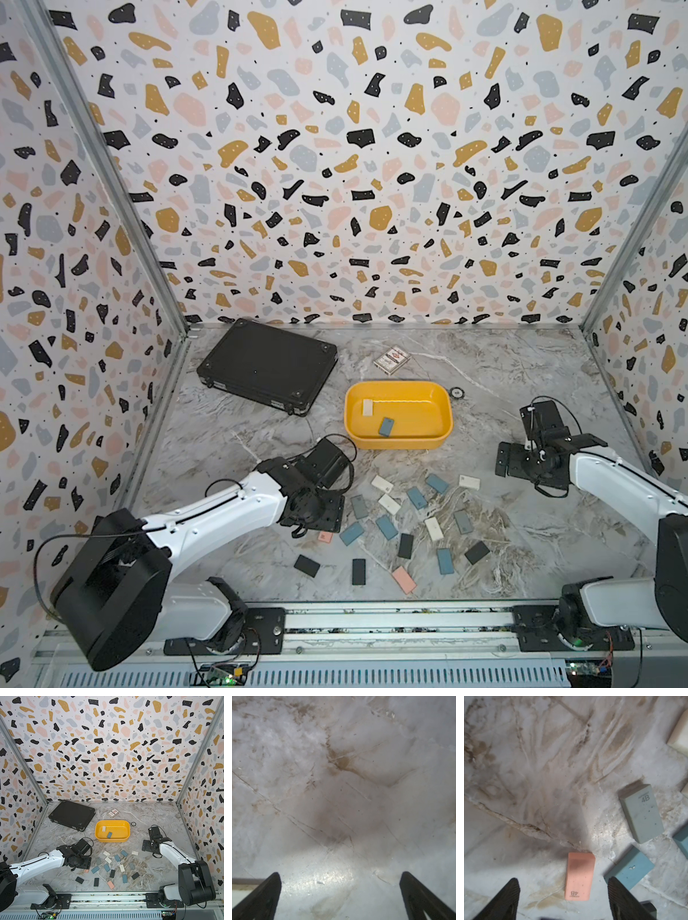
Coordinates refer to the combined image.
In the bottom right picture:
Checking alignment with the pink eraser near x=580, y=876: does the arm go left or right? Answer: Right.
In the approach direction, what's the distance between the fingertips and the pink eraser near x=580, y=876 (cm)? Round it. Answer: Approx. 2 cm.
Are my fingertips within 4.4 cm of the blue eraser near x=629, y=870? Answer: No
